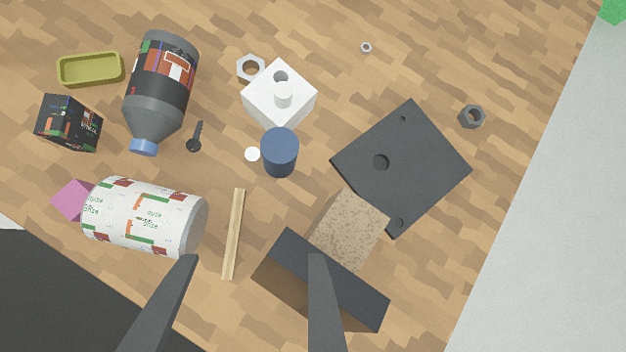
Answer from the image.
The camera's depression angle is 76°.
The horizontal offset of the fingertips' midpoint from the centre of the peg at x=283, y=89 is 17.7 cm.
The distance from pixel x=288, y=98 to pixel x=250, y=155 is 10.5 cm.
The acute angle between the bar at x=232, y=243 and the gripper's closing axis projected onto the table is 85°.
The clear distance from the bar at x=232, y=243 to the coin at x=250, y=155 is 4.1 cm.
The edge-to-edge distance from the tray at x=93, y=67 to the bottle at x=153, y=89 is 3.6 cm.
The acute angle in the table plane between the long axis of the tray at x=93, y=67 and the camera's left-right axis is 13°.
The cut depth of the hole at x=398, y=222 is 0.4 cm.
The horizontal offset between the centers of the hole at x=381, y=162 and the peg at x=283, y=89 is 15.3 cm.
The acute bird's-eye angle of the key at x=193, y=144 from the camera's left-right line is 86°.
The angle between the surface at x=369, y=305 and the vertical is 72°.
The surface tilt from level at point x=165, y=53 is 17°.
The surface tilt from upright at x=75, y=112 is 0°.
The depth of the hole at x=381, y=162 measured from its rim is 1.1 cm.
